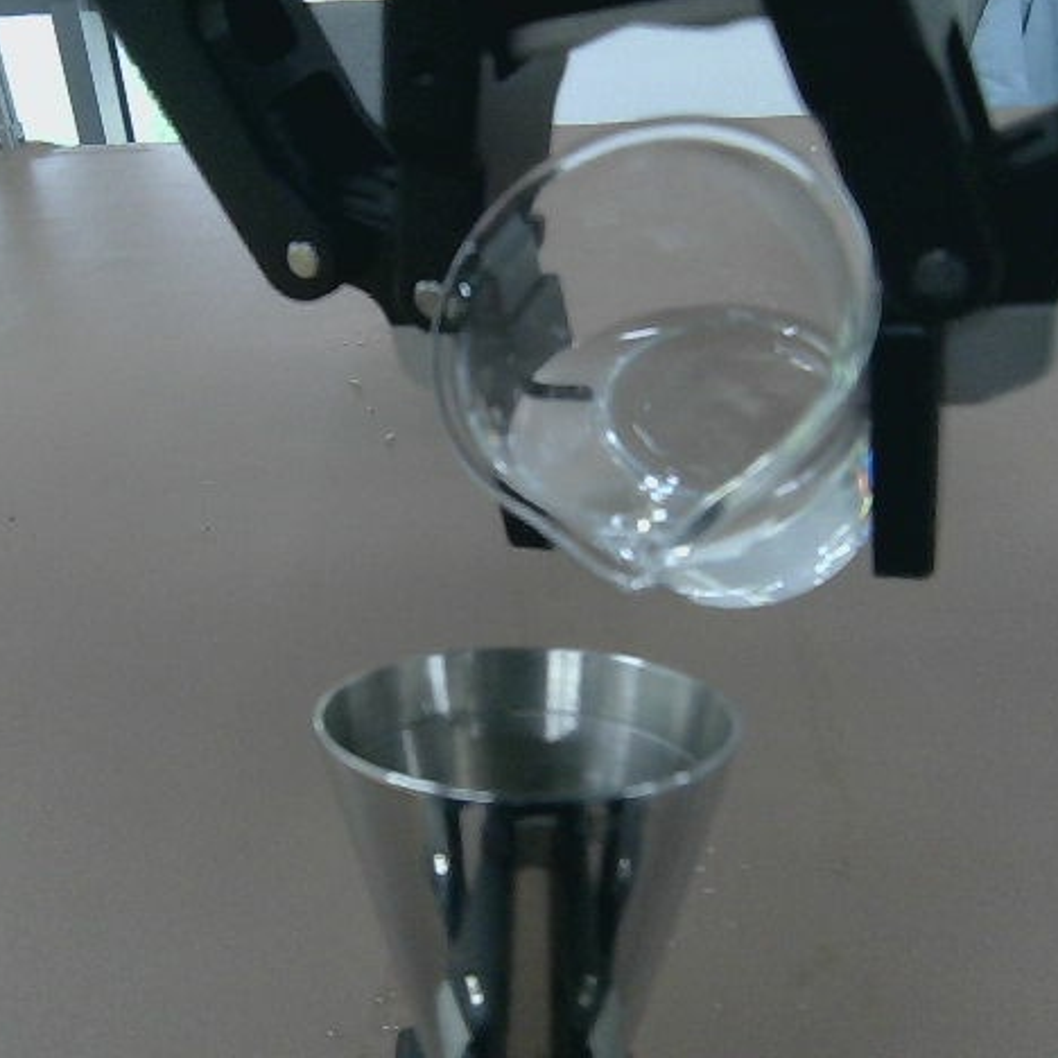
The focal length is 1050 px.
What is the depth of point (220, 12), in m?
0.154
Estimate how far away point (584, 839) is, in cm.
10.3
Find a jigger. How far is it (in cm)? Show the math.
Location: (487, 878)
Edges: (358, 853), (697, 853)
Apparent size = 697 − 358 = 339 px
Physical size ≈ 3.7 cm
Depth = focal length × physical size / apparent size = 1050 × 3.7 / 339 = 11.5 cm
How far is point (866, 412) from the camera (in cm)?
14.1
